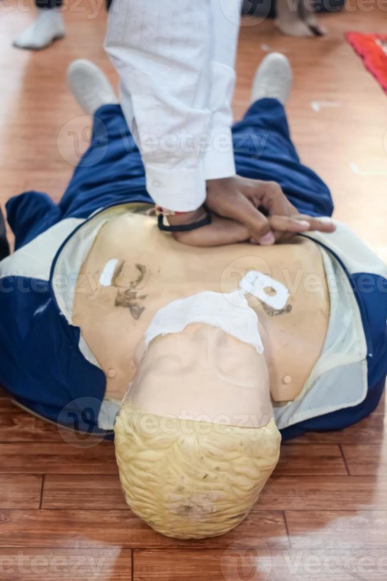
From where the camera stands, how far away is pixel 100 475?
1367mm

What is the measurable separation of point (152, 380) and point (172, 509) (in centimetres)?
19

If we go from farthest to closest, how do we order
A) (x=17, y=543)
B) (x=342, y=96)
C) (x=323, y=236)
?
(x=342, y=96), (x=323, y=236), (x=17, y=543)

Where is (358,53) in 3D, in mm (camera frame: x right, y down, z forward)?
(726, -1044, 3189)

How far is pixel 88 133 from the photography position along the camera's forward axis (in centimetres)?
236

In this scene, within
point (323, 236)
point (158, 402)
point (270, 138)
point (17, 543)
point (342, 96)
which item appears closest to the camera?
point (158, 402)

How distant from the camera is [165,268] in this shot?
1348mm

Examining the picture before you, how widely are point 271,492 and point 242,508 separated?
304 mm

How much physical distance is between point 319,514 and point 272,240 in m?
0.52

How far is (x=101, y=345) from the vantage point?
4.31 feet

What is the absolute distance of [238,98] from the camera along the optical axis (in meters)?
2.71

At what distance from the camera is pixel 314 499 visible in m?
1.34

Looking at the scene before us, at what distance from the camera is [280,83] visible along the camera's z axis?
2.10 m

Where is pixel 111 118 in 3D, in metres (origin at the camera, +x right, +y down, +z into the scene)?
(-0.22, -0.47, 1.97)

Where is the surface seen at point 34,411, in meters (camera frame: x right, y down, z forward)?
(-0.32, 0.24, 1.45)

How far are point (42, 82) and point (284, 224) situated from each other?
1.69 m

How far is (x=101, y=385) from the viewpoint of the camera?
132 cm

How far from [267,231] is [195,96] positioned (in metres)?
0.31

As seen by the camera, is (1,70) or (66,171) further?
(1,70)

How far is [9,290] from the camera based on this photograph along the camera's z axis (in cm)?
143

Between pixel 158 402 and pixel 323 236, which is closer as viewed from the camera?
pixel 158 402

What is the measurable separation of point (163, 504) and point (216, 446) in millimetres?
125
